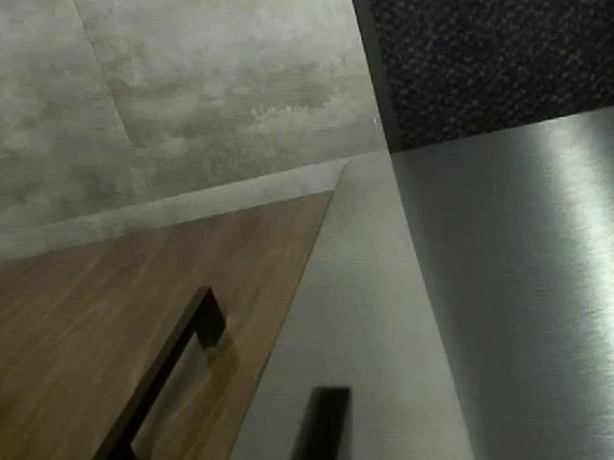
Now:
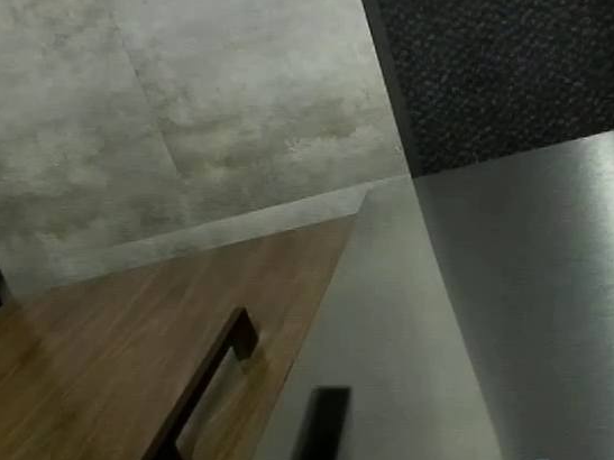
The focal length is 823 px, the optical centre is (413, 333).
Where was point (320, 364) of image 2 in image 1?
[295, 355]
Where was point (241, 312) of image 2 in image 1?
[207, 293]
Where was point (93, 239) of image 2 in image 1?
[32, 213]
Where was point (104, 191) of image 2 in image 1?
[46, 159]
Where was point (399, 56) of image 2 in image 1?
[380, 18]
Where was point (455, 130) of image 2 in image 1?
[439, 103]
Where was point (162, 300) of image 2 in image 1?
[111, 280]
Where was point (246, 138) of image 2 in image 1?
[207, 105]
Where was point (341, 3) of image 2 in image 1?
out of view
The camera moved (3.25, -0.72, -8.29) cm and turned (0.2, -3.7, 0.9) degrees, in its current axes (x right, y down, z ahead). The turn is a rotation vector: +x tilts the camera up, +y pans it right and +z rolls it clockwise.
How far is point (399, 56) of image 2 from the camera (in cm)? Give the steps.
Same point in image 1: (380, 18)
Lens distortion: small
With the camera's turn undone = (380, 18) rotated by (-0.2, 3.7, -0.9) degrees = (428, 22)
Shift in y = 22 − 56 = -34 px
Pixels from centre = 22 − 333 = -311 px
Depth = (focal length × move down − pixels from centre × move ahead) ÷ shift = (823 × (-0.72) − (-311) × (-8.29)) ÷ (-34) = (-592.56 − 2578.19) ÷ (-34) = -3170.75 ÷ (-34) = 93.3 cm
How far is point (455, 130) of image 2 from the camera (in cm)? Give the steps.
Same point in image 1: (439, 103)
Lens distortion: small
With the camera's turn undone = (439, 103) rotated by (-0.2, 3.7, -0.9) degrees = (489, 104)
Shift in x = 489 − 455 = 34 px
Pixels from centre = 489 − 413 = 76 px
Depth = (focal length × move right − pixels from centre × move ahead) ÷ shift = (823 × 3.25 − 76 × (-8.29)) ÷ 34 = (2674.75 − (-630.04)) ÷ 34 = 3304.79 ÷ 34 = 97.2 cm
